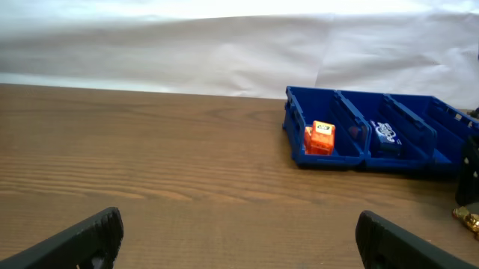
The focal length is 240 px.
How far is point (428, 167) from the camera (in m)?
0.38
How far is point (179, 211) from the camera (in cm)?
31.0
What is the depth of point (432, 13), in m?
0.51
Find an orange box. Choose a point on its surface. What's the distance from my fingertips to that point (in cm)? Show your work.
Where the fingertips would meet: at (234, 224), depth ≈ 9.6 cm
Orange box: at (323, 131), depth ≈ 39.9 cm
Ahead = object depth - fingertip depth = 39.9 - 9.6 = 30.3 cm
Right of the fingertips ≈ 14.7 cm
Down from the fingertips ≈ -4.1 cm
Straight-line distance = √(ahead² + right² + down²) = √(30.3² + 14.7² + (-4.1)²) = 33.9 cm
